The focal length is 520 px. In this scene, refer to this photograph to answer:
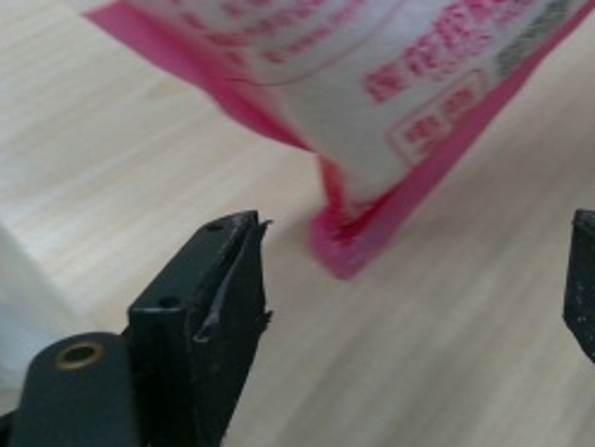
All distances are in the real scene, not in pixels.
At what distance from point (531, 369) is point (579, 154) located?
0.278 ft

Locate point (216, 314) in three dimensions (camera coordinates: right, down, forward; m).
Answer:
(-0.011, 0.013, 0.078)

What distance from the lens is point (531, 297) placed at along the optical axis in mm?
139

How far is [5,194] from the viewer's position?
18.7cm

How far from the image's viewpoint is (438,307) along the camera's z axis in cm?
14.1

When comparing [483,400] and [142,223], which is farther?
[142,223]

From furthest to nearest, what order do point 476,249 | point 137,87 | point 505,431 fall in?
point 137,87, point 476,249, point 505,431

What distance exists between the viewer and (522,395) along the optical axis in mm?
123

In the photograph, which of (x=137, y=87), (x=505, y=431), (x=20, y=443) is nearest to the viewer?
(x=20, y=443)

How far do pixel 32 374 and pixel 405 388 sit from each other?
0.087m

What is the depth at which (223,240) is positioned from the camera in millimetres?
90

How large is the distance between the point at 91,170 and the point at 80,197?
0.012 m

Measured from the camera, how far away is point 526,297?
0.456 ft

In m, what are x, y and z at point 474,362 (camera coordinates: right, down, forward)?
(0.046, 0.036, 0.130)

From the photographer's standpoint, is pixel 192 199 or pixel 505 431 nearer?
pixel 505 431

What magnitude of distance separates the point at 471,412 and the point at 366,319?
36mm

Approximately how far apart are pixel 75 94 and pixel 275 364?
146 mm

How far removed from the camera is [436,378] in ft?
0.423

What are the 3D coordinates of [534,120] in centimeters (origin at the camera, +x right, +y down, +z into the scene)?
(8.8, -3.8, 18.2)

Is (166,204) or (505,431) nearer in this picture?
(505,431)

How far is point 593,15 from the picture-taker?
0.221 metres

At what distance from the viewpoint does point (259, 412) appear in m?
0.130

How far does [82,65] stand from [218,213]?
0.360 feet
